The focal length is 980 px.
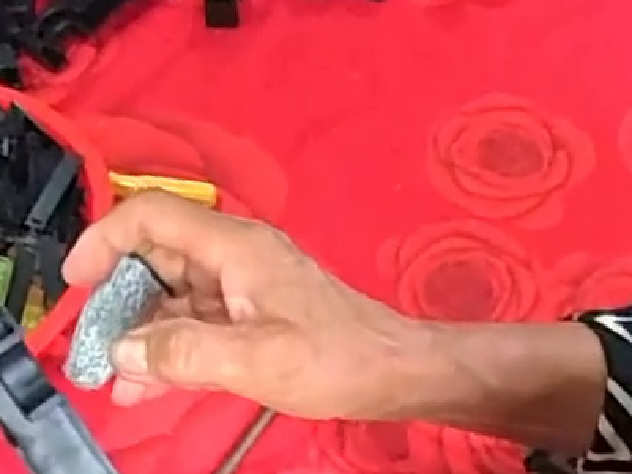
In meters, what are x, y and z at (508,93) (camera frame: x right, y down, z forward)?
(0.132, -0.099, 0.678)

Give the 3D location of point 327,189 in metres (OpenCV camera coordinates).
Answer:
(0.007, -0.030, 0.623)

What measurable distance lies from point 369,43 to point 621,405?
1.294 ft

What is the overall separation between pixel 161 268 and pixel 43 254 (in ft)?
0.514

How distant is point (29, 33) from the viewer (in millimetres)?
683

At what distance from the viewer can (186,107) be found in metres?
0.664

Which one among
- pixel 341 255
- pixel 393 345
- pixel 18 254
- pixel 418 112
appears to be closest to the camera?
pixel 393 345

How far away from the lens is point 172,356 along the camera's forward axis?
321mm

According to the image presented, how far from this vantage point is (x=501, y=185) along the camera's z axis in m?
0.625

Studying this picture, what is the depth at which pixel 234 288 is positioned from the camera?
0.336 metres

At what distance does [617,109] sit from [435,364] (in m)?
0.385

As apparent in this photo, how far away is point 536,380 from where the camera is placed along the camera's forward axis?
364mm

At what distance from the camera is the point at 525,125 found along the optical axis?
2.176 ft

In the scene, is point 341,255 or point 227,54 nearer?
point 341,255

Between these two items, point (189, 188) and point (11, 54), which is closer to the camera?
point (189, 188)

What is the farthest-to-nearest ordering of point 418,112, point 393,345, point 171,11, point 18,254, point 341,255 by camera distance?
point 171,11, point 418,112, point 341,255, point 18,254, point 393,345

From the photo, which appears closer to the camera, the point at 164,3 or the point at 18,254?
the point at 18,254

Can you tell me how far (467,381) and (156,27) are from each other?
0.459 meters

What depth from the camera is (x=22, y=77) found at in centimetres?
68.6

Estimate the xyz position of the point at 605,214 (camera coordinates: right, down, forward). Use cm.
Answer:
(17.8, -1.4, 60.7)

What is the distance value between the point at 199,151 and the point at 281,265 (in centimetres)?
31.4

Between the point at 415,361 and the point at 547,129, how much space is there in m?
0.359

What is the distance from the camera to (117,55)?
684 millimetres
